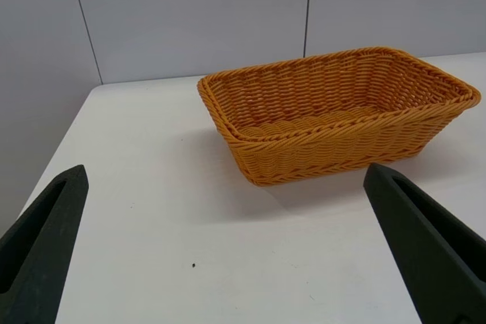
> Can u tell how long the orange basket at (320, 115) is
I'd say 29.6 cm.
